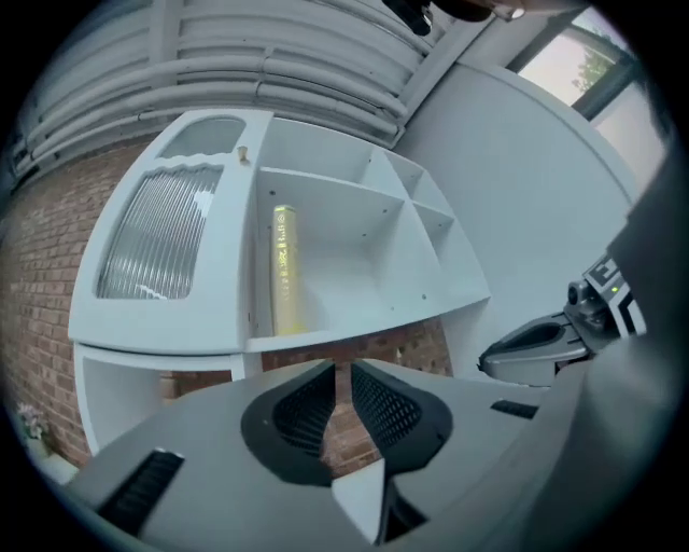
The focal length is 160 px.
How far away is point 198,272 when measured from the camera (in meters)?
0.15

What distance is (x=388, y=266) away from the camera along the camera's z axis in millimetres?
518

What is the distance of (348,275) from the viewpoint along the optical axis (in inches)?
21.72

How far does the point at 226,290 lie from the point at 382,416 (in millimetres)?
191

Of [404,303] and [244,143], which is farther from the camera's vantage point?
[404,303]

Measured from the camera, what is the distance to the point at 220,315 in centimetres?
15.0

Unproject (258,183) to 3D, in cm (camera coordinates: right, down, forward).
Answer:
(-18.3, -19.6, 29.5)

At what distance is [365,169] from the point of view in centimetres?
61.0

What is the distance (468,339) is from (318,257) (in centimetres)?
65.3

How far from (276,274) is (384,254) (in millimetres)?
385

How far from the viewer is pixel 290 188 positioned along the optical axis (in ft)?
1.08

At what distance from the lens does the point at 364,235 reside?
1.890 ft

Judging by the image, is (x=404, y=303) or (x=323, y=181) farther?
(x=404, y=303)

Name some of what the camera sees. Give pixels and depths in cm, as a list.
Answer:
- book (283,270): 23.8 cm

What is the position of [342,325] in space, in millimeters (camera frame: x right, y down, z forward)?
(-7, 149, 480)

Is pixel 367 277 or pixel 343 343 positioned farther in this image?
pixel 367 277

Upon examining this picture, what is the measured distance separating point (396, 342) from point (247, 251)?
1.990 feet

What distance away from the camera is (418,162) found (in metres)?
1.06
